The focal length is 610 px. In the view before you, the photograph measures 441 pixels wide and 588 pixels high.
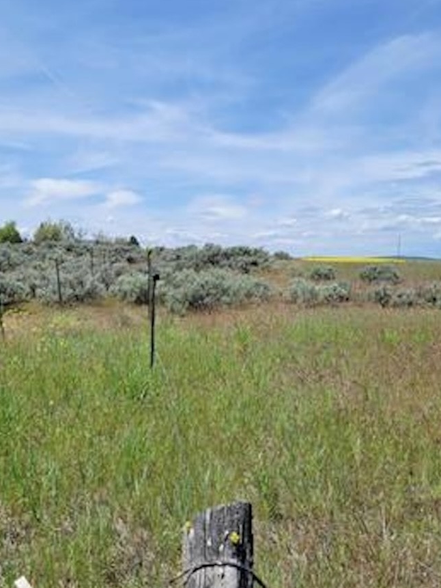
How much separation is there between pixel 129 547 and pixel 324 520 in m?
1.30

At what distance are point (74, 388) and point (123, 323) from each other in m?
6.97

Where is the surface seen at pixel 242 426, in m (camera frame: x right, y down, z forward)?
(0.20, 1.26, 5.92)

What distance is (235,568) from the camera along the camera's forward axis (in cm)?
188

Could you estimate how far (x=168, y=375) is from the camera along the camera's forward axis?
7723mm

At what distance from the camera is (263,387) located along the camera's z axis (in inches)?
287

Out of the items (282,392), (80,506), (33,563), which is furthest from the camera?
(282,392)

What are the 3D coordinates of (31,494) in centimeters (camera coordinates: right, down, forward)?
(-140, 148, 454)

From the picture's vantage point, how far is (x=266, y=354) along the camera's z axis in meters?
9.20

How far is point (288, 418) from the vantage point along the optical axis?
19.9ft

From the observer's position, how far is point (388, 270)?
29204 mm

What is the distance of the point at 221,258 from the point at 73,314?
16.4m

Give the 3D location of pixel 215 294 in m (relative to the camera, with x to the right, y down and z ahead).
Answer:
(-0.17, 0.00, 19.10)

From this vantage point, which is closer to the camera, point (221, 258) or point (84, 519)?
point (84, 519)

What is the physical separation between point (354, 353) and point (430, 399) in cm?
256

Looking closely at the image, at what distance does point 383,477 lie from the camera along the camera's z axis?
191 inches

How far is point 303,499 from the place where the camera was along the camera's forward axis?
4482mm

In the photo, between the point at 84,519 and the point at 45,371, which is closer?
the point at 84,519

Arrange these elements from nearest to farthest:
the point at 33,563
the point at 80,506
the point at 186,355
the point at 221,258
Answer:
1. the point at 33,563
2. the point at 80,506
3. the point at 186,355
4. the point at 221,258

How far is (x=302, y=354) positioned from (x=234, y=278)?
13.5 m

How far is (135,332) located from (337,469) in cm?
725

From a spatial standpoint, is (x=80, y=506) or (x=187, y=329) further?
(x=187, y=329)

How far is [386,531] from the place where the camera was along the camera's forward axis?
3.80 m
